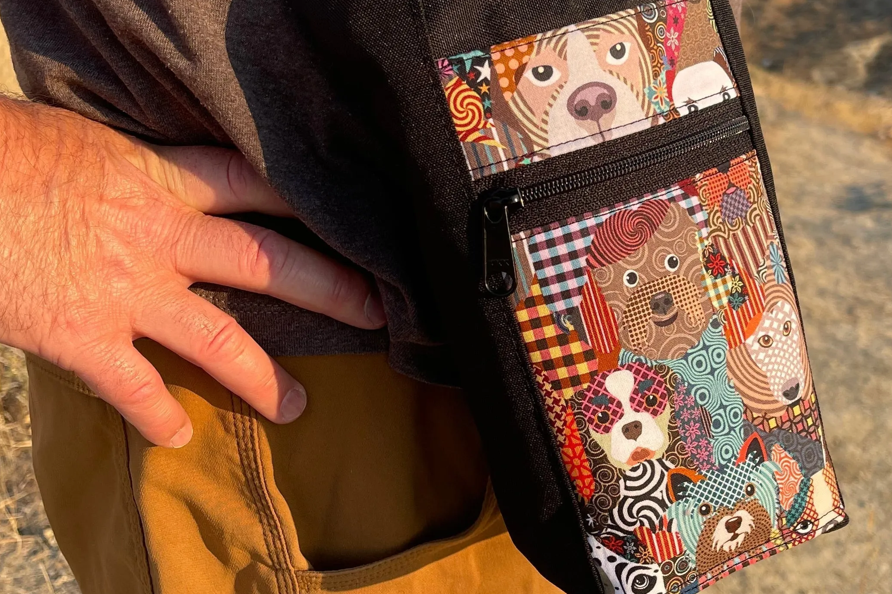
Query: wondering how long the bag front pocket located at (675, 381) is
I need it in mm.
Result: 166
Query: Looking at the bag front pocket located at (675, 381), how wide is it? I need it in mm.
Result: 109
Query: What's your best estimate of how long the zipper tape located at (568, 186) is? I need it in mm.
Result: 113
